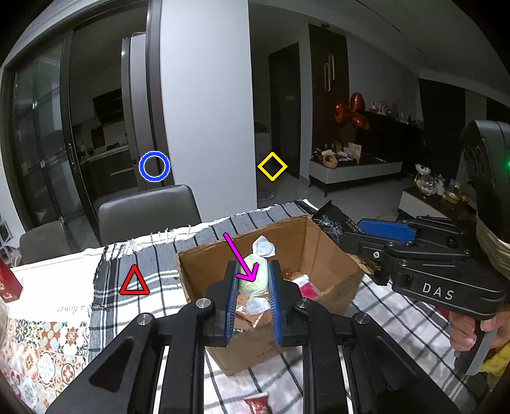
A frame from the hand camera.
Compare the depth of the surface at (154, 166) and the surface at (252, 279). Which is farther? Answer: The surface at (154, 166)
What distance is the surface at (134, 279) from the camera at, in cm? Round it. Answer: 40 cm
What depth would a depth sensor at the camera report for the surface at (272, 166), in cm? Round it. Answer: 354 cm
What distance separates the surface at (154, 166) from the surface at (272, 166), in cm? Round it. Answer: 259 cm
